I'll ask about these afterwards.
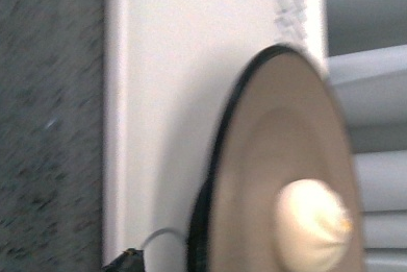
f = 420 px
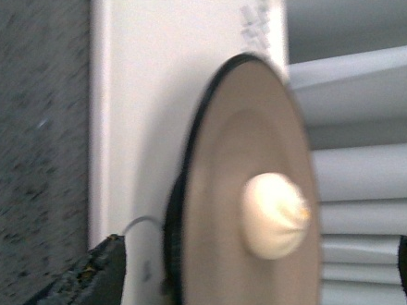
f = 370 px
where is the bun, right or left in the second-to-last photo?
Right

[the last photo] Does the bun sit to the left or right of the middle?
Right

